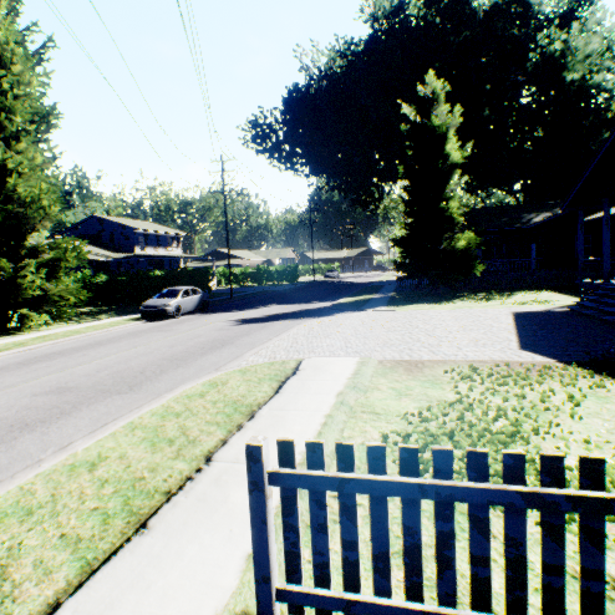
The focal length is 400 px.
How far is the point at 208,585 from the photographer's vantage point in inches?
119

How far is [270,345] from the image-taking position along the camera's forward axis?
12.4m

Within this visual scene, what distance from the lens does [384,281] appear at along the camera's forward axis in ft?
154

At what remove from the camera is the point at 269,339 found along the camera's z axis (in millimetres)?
13557

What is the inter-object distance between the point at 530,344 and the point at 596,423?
5357 millimetres

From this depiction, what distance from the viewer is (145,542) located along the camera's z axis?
11.6 ft

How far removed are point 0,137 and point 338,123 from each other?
34222 mm

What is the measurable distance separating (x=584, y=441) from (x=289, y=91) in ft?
166

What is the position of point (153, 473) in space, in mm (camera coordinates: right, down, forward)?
(-1800, 1939, 4729)

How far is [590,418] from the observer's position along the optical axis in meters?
5.90

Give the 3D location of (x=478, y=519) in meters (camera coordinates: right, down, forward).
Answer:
(1.01, 1.25, 2.38)

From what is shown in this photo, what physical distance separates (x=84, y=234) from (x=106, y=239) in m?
3.32

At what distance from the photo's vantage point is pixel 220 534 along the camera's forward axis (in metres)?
3.59

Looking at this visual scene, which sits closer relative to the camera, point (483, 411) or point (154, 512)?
point (154, 512)

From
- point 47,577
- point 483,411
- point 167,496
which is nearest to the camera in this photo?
point 47,577

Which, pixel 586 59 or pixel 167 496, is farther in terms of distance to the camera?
pixel 586 59

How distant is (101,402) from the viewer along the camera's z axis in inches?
310

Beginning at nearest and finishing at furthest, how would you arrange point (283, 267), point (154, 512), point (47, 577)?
point (47, 577) < point (154, 512) < point (283, 267)

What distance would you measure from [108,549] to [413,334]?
1103cm

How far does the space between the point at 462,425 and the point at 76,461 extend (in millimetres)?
5241

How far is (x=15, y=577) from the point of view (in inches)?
127

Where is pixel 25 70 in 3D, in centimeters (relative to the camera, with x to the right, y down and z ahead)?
(-1372, -1156, 1908)

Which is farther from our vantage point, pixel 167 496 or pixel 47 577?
pixel 167 496
